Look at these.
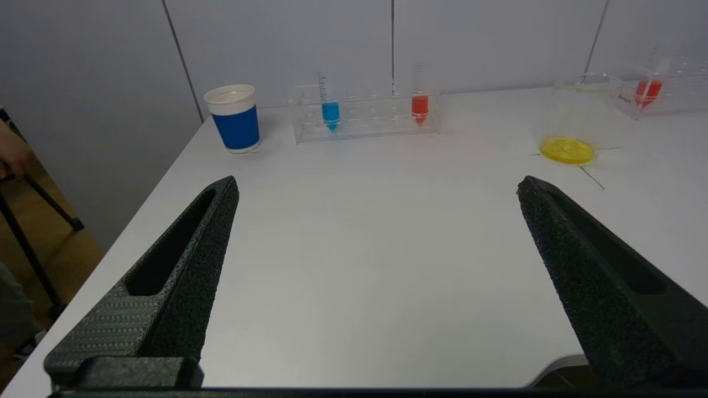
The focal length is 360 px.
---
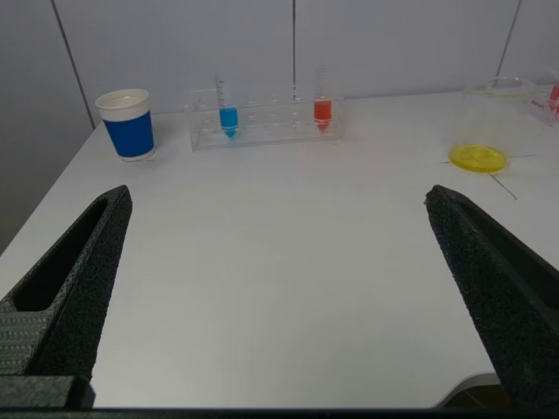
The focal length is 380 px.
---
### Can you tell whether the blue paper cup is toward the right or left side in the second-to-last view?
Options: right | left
left

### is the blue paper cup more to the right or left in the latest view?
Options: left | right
left

